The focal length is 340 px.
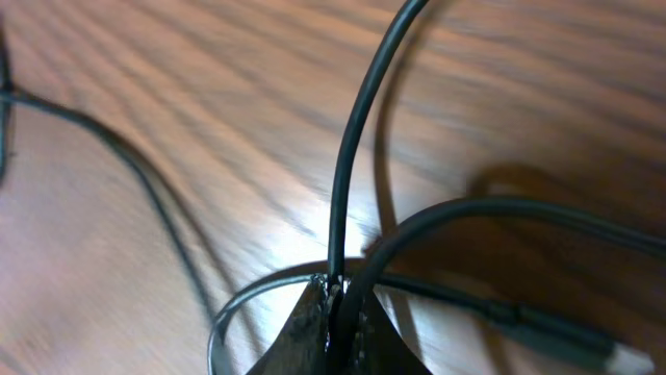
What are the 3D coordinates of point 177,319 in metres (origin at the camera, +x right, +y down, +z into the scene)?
(-0.068, 0.059, 0.149)

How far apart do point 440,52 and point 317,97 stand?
38 mm

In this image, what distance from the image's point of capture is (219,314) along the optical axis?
136 mm

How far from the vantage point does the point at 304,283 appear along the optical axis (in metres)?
0.12

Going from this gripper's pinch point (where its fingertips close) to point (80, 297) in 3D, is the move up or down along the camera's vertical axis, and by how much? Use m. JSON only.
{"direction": "down", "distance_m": 0.026}

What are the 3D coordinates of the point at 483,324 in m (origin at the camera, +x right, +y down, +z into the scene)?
(0.042, 0.038, 0.092)

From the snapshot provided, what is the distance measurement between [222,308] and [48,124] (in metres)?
0.14

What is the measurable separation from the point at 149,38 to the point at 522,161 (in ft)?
0.48

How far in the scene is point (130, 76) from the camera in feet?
0.48

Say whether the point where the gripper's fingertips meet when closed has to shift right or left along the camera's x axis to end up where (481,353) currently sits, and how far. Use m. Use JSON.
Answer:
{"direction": "right", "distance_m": 0.042}

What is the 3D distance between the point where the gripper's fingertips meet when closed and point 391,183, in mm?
40

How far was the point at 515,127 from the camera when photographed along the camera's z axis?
84mm

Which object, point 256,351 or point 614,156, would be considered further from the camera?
point 256,351

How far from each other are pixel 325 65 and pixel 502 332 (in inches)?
3.62

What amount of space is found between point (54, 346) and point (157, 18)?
203mm

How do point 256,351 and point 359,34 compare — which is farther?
point 256,351

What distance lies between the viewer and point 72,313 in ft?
0.62

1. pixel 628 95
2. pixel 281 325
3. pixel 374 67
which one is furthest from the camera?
pixel 281 325

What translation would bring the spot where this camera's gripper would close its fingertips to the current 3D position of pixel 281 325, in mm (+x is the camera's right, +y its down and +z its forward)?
(-18, 16, 29)

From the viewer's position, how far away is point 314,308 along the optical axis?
0.262 feet

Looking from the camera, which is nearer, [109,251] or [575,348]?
[575,348]

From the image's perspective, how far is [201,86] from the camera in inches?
5.07

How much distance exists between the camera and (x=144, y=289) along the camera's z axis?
157mm

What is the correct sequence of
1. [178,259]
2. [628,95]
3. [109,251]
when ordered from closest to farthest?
[628,95], [178,259], [109,251]

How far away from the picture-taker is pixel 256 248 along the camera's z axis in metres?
0.12

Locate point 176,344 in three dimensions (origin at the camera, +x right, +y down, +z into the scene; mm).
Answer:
(-69, 71, 151)

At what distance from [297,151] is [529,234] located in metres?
0.07
